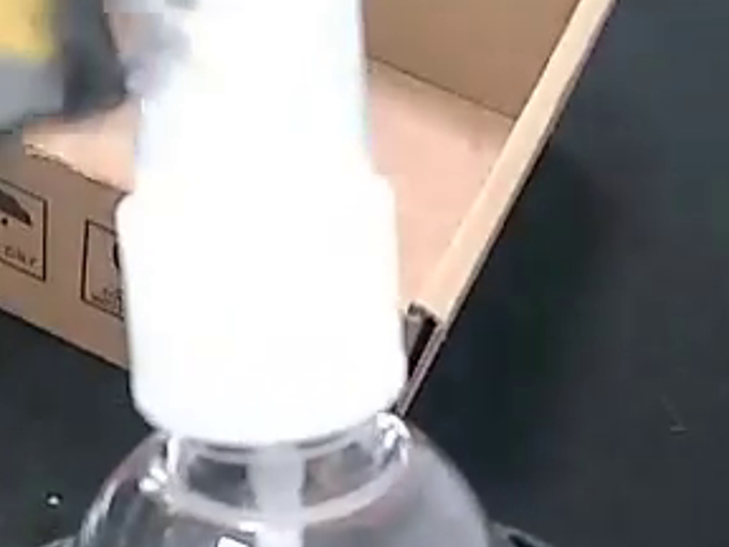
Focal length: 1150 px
Prompt: Which of the surface at (206, 49) or the surface at (396, 178) is the shorter distance from the camera?
Response: surface at (206, 49)

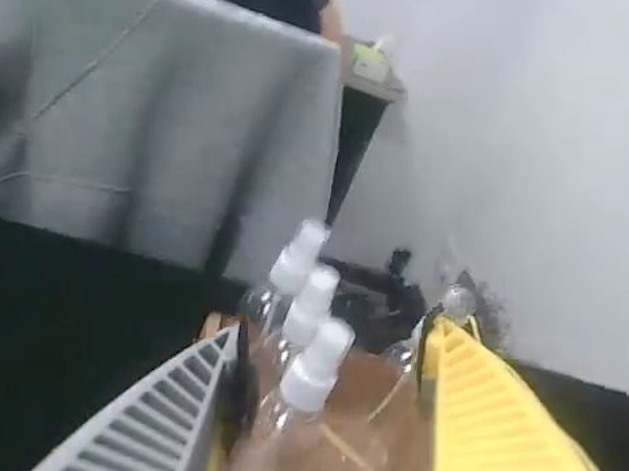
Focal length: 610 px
Prompt: Which of the surface at (556, 7) or the surface at (65, 190) is the shorter distance from the camera?
Response: surface at (65, 190)

